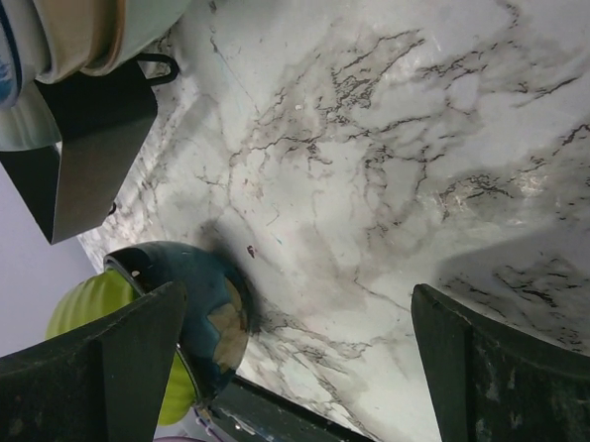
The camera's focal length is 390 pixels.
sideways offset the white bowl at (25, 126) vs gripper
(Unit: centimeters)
Just about 14.6 cm left.
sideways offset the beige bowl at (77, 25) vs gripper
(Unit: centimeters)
Just about 5.6 cm left.
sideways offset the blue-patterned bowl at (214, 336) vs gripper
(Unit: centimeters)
Just about 5.3 cm left.
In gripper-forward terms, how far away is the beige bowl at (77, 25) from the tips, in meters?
About 0.028 m along the axis.
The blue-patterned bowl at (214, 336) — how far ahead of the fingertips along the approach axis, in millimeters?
Close to 27 mm.
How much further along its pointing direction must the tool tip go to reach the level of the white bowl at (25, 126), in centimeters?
Around 9.7 cm to go.
